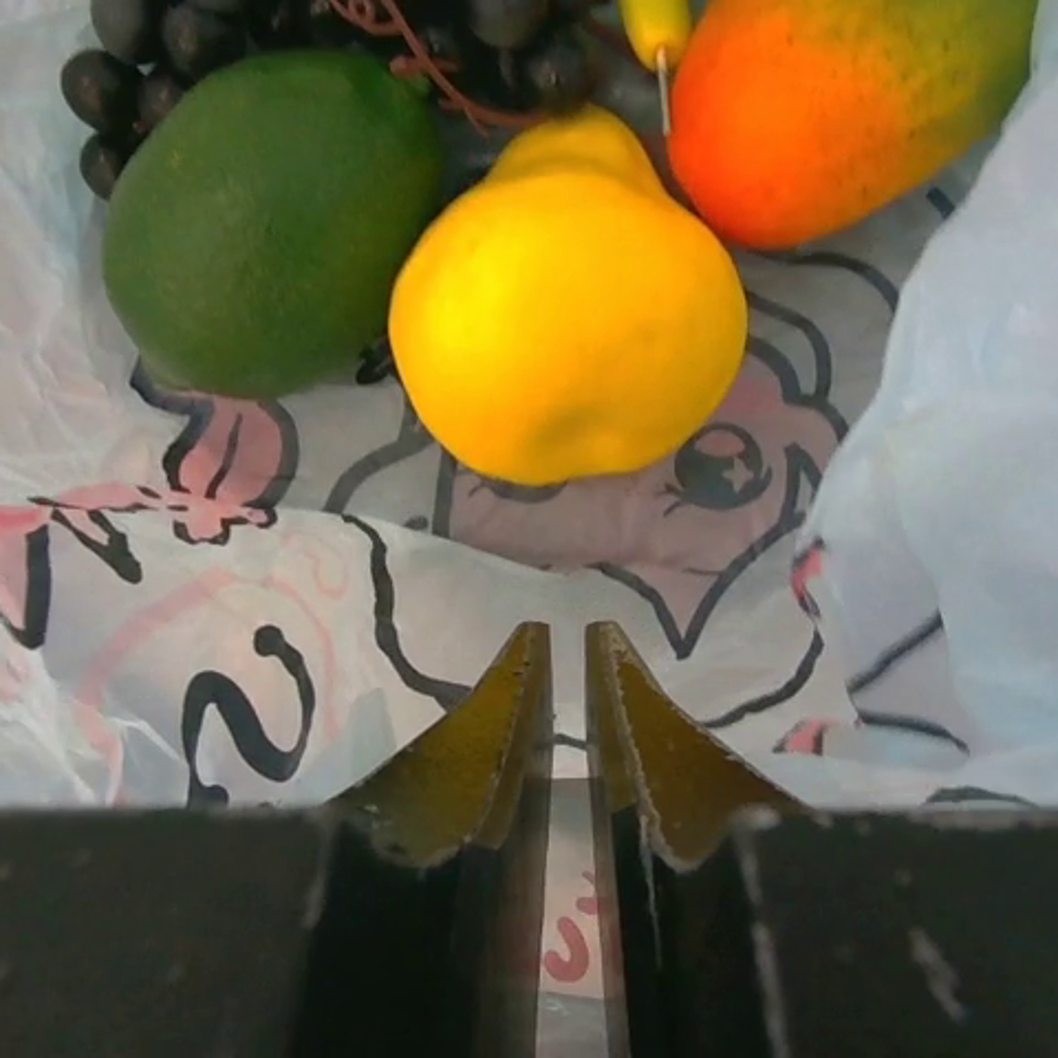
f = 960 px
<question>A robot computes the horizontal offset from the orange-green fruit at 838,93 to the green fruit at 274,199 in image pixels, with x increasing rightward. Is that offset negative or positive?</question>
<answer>Negative</answer>
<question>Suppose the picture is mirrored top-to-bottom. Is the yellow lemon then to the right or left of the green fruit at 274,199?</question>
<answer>Right</answer>
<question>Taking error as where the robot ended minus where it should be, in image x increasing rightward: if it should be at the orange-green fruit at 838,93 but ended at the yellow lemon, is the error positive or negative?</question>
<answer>Negative</answer>
